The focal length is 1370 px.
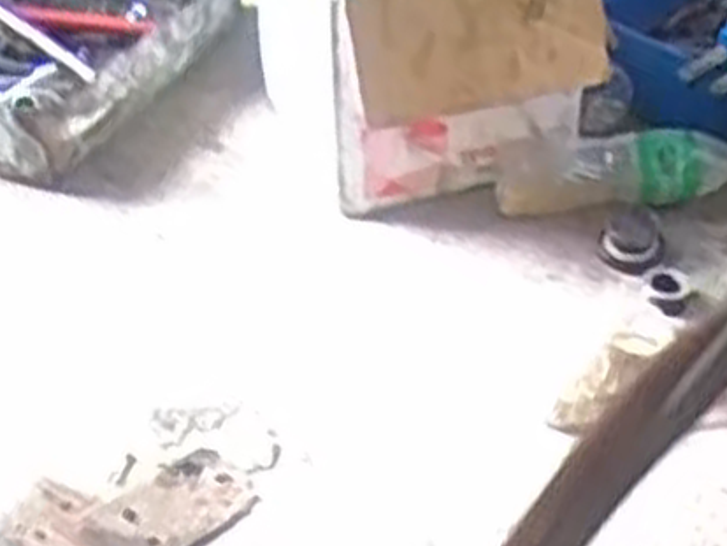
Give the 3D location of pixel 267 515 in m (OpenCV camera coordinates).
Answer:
(-0.074, 0.189, 1.085)

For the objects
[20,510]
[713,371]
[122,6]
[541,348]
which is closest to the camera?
[713,371]

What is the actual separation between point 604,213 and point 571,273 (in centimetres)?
8.0

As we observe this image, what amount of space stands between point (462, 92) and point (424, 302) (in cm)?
20.0

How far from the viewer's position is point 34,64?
1503mm

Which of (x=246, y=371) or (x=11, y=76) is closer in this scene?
(x=246, y=371)

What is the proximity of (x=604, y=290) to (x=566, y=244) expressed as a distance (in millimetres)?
63

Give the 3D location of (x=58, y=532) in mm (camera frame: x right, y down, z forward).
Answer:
(-233, 199, 1077)

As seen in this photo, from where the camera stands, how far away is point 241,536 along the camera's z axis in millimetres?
1064

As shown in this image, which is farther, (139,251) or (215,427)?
(139,251)

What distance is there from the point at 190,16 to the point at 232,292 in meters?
0.356

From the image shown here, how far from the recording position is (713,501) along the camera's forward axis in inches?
42.30

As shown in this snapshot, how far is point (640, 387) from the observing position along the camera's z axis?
0.449 metres

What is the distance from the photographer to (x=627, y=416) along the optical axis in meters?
0.457

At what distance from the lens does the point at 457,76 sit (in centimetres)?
121.7

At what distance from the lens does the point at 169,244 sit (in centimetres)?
132.9

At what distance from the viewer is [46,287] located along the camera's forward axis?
4.242 feet

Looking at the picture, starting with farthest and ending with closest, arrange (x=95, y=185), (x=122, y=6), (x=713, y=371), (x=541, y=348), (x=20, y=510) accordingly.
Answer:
(x=122, y=6) → (x=95, y=185) → (x=541, y=348) → (x=20, y=510) → (x=713, y=371)

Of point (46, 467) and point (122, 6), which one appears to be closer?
point (46, 467)

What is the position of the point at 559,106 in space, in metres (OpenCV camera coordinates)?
(0.194, -0.165, 1.342)

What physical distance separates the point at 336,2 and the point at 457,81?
0.131 meters

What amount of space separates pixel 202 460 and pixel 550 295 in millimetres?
357

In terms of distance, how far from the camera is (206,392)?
1180 millimetres
